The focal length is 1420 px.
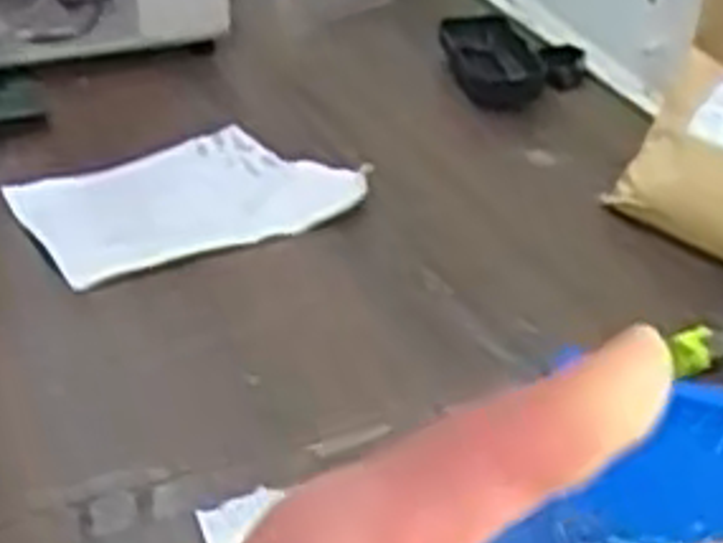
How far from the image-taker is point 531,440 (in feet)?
0.734

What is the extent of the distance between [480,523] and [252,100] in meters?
0.779

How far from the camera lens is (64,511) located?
0.607 m

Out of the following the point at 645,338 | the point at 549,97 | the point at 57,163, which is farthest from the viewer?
the point at 549,97

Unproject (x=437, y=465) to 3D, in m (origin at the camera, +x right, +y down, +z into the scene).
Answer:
(0.012, 0.032, 0.229)

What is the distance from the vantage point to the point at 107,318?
75.6 centimetres

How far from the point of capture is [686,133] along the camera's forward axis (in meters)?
0.849

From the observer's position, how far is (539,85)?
101.0 cm

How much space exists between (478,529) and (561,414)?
2.5 cm

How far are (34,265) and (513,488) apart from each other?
0.578m

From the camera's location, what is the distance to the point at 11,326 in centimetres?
76.8

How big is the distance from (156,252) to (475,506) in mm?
600

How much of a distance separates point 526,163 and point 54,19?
347 mm

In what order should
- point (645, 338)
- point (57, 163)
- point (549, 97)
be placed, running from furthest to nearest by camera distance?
point (549, 97) → point (57, 163) → point (645, 338)

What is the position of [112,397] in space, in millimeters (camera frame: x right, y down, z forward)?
(-131, 66, 749)

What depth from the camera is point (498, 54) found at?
3.419 feet

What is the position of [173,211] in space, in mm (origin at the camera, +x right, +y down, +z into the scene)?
(-116, -36, 885)

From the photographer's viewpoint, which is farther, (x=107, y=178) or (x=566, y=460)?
(x=107, y=178)

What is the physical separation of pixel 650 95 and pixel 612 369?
0.785 metres

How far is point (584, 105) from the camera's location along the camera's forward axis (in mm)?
1003

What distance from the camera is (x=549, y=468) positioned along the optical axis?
227 mm

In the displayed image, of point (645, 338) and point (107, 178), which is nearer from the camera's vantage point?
point (645, 338)
